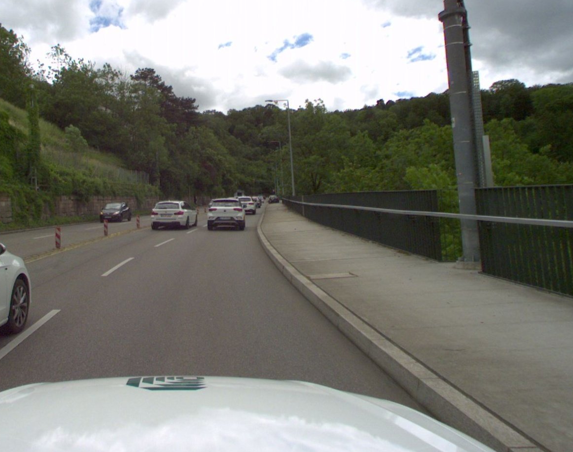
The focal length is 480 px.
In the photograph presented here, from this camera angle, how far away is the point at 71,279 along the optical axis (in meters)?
8.66

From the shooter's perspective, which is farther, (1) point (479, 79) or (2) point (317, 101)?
(2) point (317, 101)

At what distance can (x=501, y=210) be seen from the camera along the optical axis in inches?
304

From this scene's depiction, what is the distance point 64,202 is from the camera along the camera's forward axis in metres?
29.4

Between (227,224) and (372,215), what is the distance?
10293 millimetres

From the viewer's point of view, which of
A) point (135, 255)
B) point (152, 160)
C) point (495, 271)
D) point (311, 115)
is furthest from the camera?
point (152, 160)

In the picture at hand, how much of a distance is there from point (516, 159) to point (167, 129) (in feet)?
149

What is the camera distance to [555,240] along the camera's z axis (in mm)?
6789

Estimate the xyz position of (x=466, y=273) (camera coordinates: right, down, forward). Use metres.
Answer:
(2.53, 0.68, 8.19)

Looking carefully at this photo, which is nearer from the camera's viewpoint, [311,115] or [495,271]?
[495,271]

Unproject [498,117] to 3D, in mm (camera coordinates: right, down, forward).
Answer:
(12254, -6687, 33358)

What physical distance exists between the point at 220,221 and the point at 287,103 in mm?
25634

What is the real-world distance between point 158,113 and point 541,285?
68.5 m

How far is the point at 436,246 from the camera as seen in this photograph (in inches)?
384

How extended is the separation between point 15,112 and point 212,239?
45.8 metres

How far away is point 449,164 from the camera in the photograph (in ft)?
103

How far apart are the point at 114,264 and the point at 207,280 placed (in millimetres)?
3060

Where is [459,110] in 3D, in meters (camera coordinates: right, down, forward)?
(2.72, -1.94, 8.90)

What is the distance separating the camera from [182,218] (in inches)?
888

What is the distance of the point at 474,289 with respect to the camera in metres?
7.04

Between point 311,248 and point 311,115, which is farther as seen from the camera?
point 311,115

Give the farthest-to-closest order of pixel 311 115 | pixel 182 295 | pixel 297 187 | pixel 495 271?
pixel 297 187
pixel 311 115
pixel 495 271
pixel 182 295

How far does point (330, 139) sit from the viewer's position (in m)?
42.8
